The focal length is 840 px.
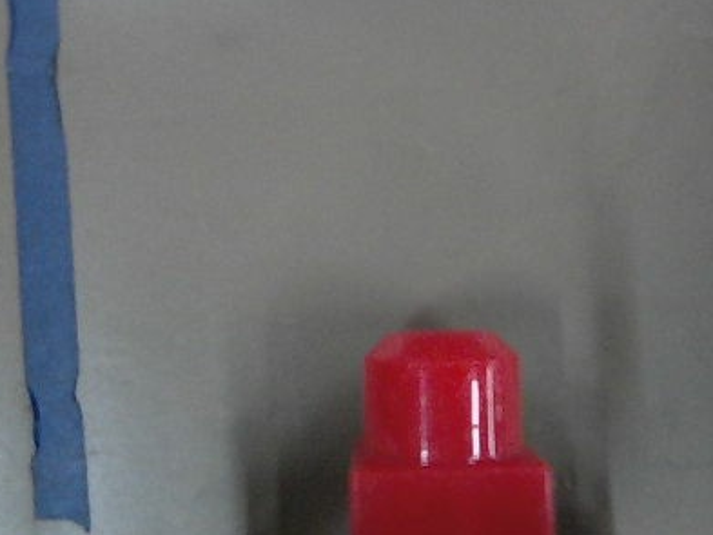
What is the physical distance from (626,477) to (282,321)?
0.238 ft

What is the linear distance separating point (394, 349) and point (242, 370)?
3.6 centimetres

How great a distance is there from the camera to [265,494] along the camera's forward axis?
0.161m

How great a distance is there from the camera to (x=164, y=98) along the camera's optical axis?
0.162 m

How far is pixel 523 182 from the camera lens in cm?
16.0

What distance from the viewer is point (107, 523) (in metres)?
0.162

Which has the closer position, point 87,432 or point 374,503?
point 374,503

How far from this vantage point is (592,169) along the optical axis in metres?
0.160

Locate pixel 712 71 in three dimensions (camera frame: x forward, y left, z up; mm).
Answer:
(159, -68, 38)

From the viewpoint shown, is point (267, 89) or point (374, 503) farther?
point (267, 89)

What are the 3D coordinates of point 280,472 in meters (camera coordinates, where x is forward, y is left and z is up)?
(0.161, 0.014, -0.039)

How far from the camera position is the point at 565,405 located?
0.524 feet

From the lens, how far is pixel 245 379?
6.35 inches

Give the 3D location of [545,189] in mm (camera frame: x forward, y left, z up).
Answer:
(160, -36, 15)

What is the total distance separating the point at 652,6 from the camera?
16.0 cm

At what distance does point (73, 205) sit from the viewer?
0.162 metres

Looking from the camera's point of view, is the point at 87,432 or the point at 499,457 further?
the point at 87,432

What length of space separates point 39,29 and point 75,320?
5.5 centimetres

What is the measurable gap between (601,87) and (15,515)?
13.8cm

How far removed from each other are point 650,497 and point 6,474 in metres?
0.123

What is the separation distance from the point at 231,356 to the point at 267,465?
2.2cm
